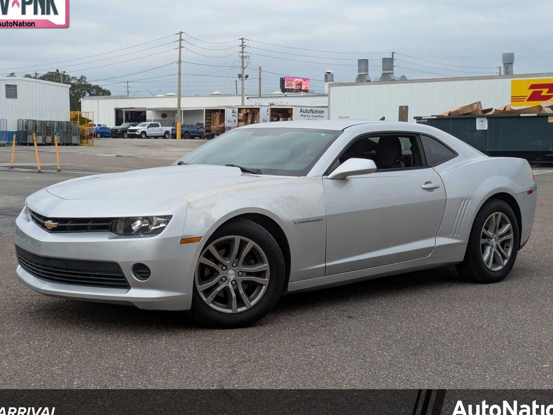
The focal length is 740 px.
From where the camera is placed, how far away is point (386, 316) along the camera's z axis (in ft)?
17.2

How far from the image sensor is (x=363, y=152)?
19.3ft

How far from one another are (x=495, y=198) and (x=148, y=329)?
11.0ft

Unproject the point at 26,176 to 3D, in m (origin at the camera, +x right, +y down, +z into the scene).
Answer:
(-6.62, -0.81, 19.60)

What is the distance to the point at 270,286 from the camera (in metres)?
4.90

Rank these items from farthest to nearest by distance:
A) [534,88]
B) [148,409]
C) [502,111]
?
[534,88]
[502,111]
[148,409]

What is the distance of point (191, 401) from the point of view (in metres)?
3.56

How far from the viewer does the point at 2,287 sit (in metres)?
6.09

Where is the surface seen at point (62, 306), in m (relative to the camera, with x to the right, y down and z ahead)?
(-1.57, 0.72, 5.43)

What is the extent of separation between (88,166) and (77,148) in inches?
744

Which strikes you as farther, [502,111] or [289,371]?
[502,111]

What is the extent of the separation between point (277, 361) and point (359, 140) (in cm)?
225

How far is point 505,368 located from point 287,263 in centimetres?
160

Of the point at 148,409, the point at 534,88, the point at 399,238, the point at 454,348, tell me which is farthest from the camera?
the point at 534,88

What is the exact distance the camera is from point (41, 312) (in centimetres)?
524

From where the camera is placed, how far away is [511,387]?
3810 mm

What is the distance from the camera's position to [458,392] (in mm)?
3734

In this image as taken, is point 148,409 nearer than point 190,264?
Yes

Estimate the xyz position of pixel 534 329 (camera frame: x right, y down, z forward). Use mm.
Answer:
(1707, 807, 4958)

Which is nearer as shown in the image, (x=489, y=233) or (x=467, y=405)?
(x=467, y=405)

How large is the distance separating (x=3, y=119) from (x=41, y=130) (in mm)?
2424

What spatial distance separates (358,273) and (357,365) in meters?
1.44

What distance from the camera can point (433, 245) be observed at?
601 centimetres
